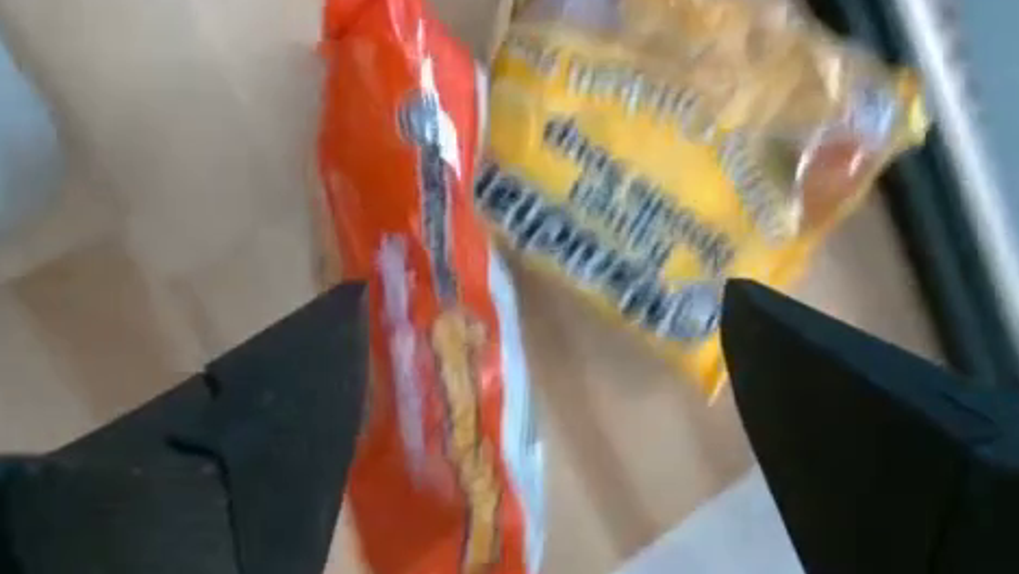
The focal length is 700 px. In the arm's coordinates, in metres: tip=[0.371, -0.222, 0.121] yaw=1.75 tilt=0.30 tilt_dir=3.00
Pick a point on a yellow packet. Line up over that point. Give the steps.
Yellow packet: pixel (702, 242)
Where the gripper would land: (495, 230)
Gap right in the picture ≈ 0.062 m
Gap up in the picture ≈ -0.004 m
Picture right, in the arm's axes = (cos(yaw), sin(yaw)) = (cos(1.75), sin(1.75)) = (-0.178, 0.984)
Picture up, in the arm's axes = (-sin(yaw), cos(yaw)) = (-0.984, -0.178)
Move = gap right × picture right + gap up × picture up = 0.062 × (-0.178, 0.984) + (-0.004) × (-0.984, -0.178) = (-0.007, 0.062) m
New position = tip + move = (0.371, -0.222) + (-0.007, 0.062) = (0.364, -0.160) m
Distance to move = √((-0.007)² + 0.062²) = 0.062 m
Lined up before moving (within 0.02 m)? 0.062 ≥ 0.02, so no
